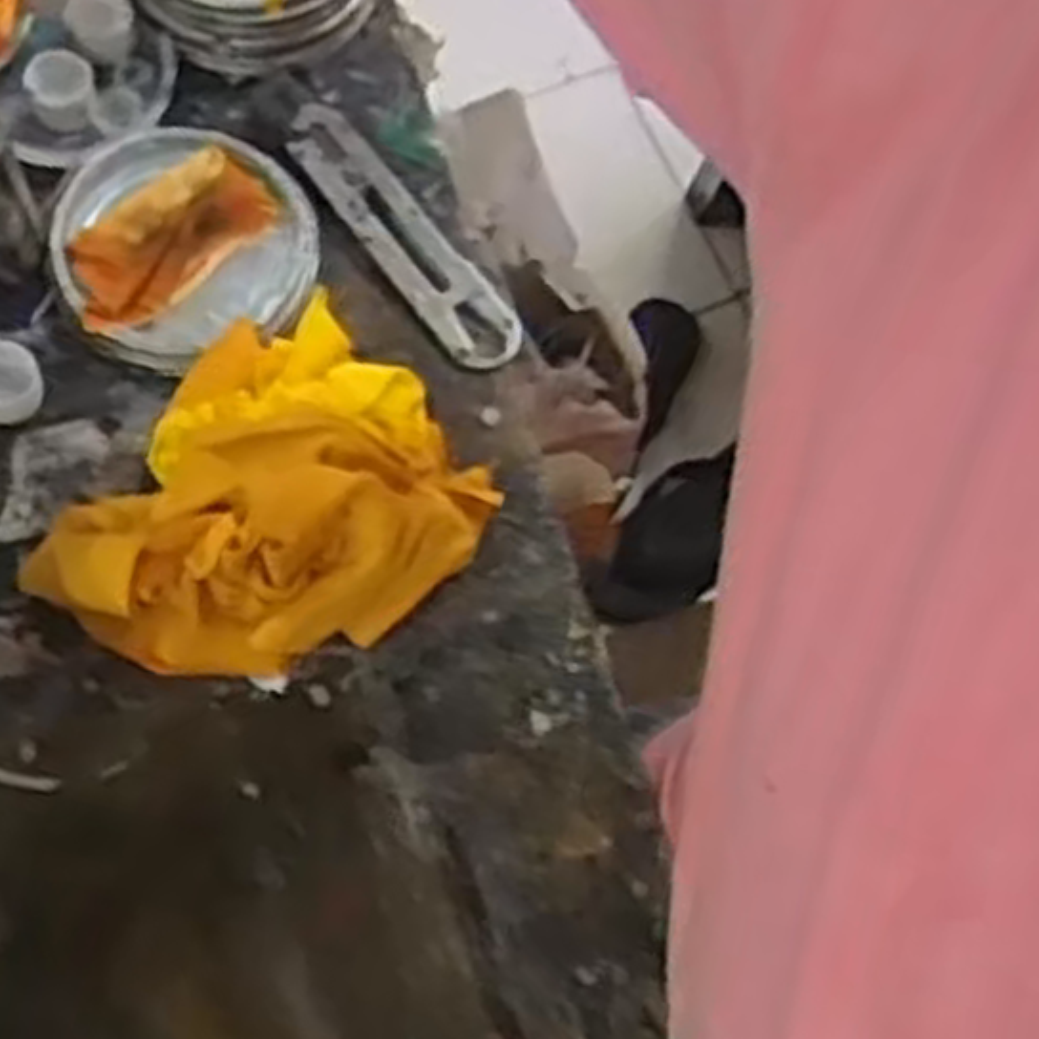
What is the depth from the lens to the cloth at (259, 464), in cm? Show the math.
Edges: (413, 374), (147, 670)
Physical span parallel to the image plane ≈ 14.1 cm
Apparent span = √((413 − 147)² + (670 − 374)²) = 398 px
Focal length ≈ 1530 px
Depth = focal length × physical span ÷ apparent span = 1530 × 14.1 ÷ 398 = 54.2 cm
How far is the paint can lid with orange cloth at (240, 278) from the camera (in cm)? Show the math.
Edges: (47, 246), (319, 246)
Physical span parallel to the image plane ≈ 10.8 cm
Apparent span = 319 − 47 = 272 px
Depth = focal length × physical span ÷ apparent span = 1530 × 10.8 ÷ 272 = 60.8 cm
